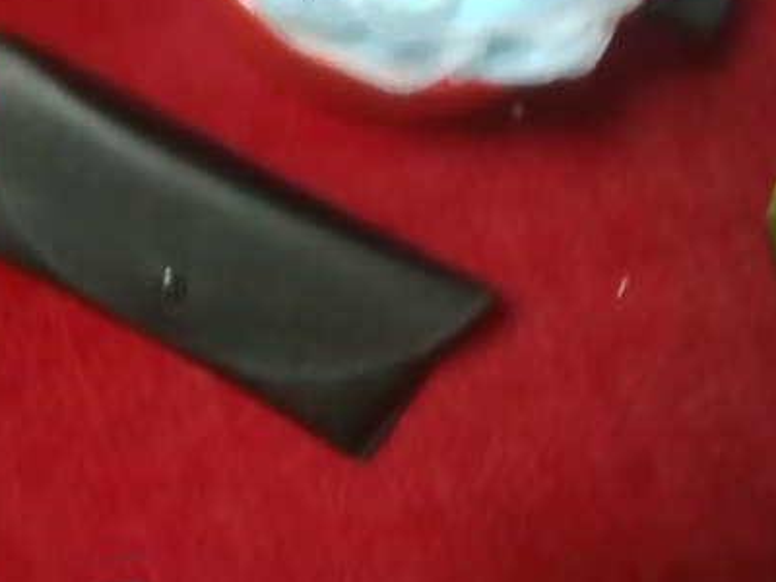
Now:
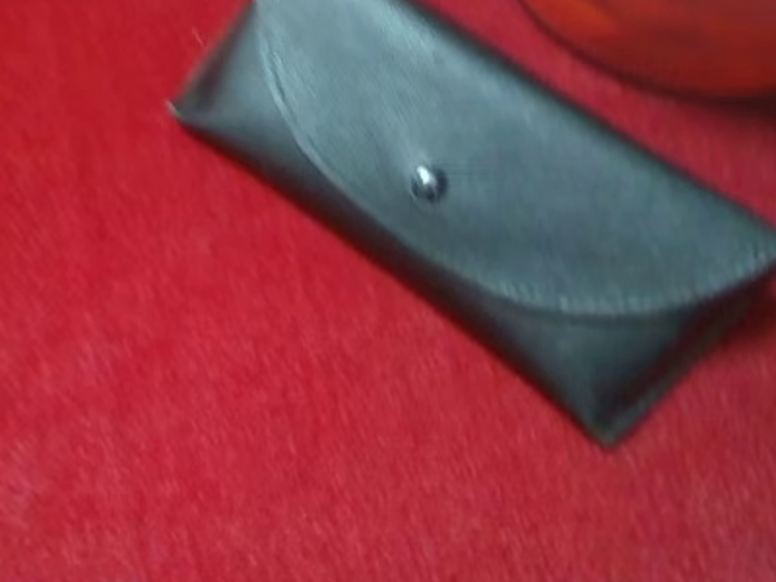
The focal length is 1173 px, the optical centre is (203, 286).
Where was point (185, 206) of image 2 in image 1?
out of view
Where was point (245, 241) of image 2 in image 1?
[22, 331]
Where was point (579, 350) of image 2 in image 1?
[320, 401]
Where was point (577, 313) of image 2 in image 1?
[314, 376]
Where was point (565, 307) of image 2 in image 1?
[303, 373]
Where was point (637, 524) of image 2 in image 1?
[386, 525]
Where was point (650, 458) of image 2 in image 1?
[393, 466]
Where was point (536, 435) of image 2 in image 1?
[298, 463]
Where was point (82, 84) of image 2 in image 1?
out of view
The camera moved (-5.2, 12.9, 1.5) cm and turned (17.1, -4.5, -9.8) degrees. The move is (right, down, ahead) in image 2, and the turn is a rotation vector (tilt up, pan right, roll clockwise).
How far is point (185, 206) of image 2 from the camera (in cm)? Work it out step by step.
Match in image 1: out of view, so can't triangulate
Depth: about 34.7 cm
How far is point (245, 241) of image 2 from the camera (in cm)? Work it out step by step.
Match in image 1: (22, 331)
Lens distortion: small
With the camera's turn undone = (22, 331) rotated by (-17.1, 4.5, 9.8) degrees = (72, 667)
Disparity in y = 667 - 241 = 426 px
Pixels from centre = 667 - 286 = 381 px
Depth = (focal length * move down - pixels from centre * move ahead) / disparity = (1173 * 12.9 - 381 * 1.5) / 426 = (15131.7 - 571.5) / 426 = 14560.2 / 426 = 34.2 cm
